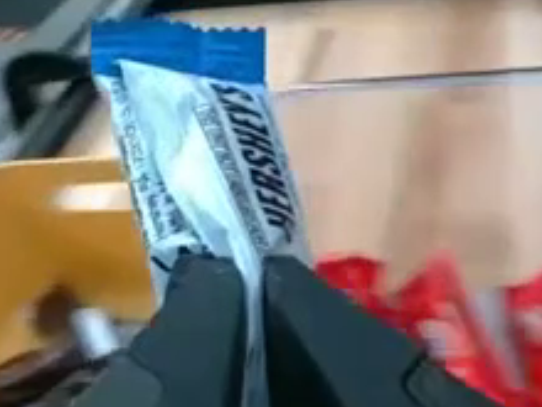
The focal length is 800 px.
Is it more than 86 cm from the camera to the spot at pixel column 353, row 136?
No.
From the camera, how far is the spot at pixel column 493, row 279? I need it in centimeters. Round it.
37 cm.
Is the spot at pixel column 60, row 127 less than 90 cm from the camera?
Yes.
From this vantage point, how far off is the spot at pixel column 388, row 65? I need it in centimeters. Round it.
53 cm.
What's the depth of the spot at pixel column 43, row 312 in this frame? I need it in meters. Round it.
0.38 m.
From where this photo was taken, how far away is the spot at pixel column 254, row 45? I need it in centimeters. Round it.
13 cm.
